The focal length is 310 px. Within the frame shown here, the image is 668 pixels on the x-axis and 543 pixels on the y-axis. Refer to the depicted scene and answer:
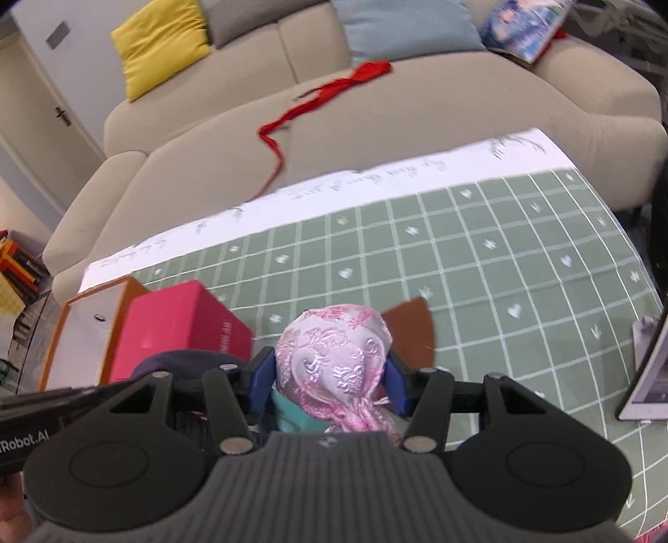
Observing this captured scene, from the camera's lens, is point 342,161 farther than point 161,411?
Yes

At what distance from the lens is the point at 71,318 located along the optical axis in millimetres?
422

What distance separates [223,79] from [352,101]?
0.63 meters

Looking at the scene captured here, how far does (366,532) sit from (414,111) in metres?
0.70

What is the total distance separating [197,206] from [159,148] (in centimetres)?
68.7

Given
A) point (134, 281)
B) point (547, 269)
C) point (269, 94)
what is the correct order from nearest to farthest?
point (547, 269), point (134, 281), point (269, 94)

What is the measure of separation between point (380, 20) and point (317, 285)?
877mm

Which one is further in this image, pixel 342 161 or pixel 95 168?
pixel 95 168

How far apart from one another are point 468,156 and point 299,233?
31.0 cm

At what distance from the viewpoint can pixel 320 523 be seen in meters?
0.04

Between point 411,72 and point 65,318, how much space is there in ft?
3.19

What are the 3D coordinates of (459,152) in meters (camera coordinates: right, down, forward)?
(0.225, -0.220, 0.473)

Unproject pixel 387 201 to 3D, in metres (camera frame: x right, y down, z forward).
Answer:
(0.088, -0.119, 0.455)

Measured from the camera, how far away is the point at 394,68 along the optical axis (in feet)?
2.36

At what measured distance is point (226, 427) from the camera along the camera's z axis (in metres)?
0.06

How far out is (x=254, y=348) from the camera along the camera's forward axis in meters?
0.38

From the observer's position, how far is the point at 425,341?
31.7 cm

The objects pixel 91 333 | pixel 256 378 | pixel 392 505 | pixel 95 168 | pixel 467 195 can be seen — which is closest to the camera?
pixel 392 505

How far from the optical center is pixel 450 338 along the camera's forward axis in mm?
311

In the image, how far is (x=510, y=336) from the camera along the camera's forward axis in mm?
286

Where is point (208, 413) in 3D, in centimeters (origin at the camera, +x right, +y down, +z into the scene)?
(-3.0, 3.3, 6.9)

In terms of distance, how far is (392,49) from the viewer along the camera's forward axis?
74.4 cm

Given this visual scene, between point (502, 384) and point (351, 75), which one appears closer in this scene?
point (502, 384)
